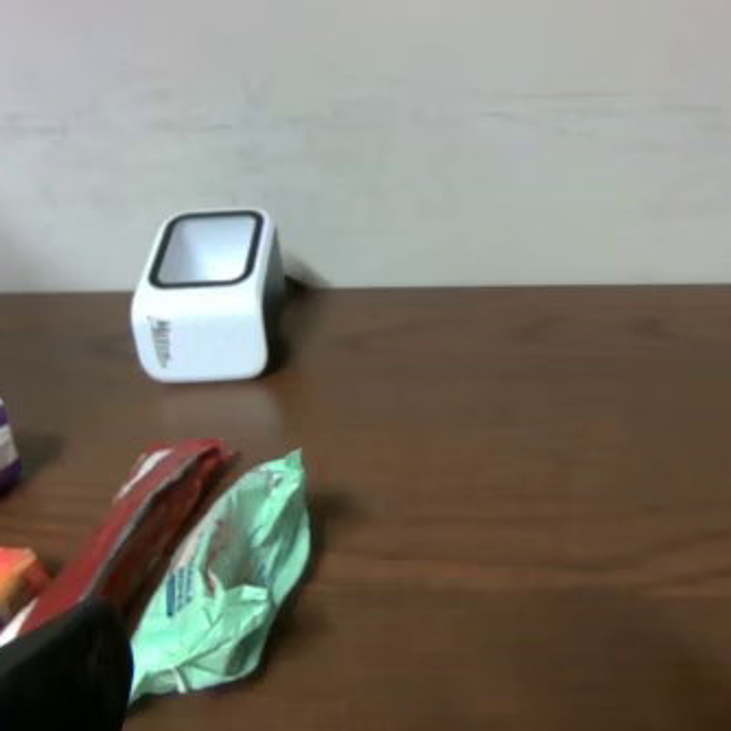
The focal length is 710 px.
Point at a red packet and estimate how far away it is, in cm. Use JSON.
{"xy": [178, 469], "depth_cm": 36.1}
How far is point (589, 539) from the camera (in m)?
0.343
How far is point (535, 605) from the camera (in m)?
0.310
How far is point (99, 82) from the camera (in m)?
0.546
